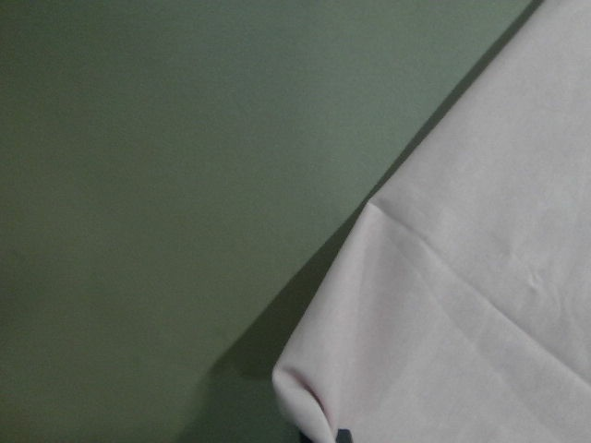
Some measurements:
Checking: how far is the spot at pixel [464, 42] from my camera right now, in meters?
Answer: 0.188 meters or so.
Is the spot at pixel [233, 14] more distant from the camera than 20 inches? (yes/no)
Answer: no
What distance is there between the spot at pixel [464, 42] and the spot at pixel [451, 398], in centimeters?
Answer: Around 15.2 centimeters.
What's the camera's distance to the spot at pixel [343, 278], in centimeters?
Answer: The spot at pixel [343, 278] sits about 17.8 centimeters away.
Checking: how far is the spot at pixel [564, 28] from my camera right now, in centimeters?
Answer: Roughly 18.9 centimeters.
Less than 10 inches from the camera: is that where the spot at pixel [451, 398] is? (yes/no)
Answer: yes
